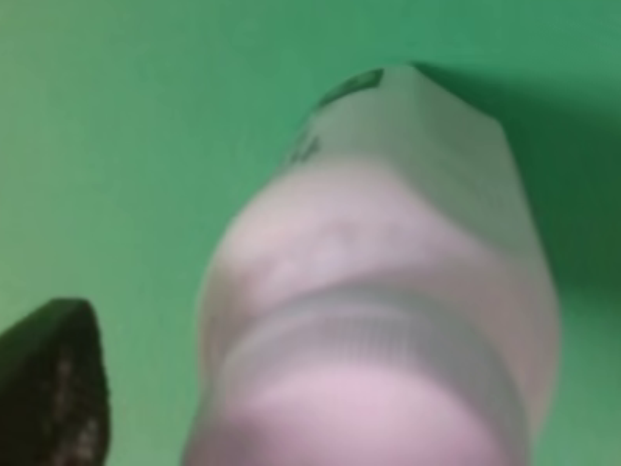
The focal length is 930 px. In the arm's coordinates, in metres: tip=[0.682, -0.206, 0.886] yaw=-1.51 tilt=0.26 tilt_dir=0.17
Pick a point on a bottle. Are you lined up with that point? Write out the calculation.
Bottle: at (396, 264)
Going straight down, the gripper lands at: (458, 339)
Gap right in the picture ≈ -0.007 m
Gap up in the picture ≈ 0.008 m
Picture right, in the arm's axes = (cos(yaw), sin(yaw)) = (cos(-1.51), sin(-1.51)) = (0.061, -0.998)
Picture up, in the arm's axes = (-sin(yaw), cos(yaw)) = (0.998, 0.061)
Move = gap right × picture right + gap up × picture up = -0.007 × (0.061, -0.998) + 0.008 × (0.998, 0.061) = (0.008, 0.007) m
Target = tip + move = (0.682, -0.206) + (0.008, 0.007) = (0.690, -0.199) m
Length of the move = √(0.008² + 0.007²) = 0.011 m
Lined up (within 0.02 m)? 0.011 < 0.02, so yes
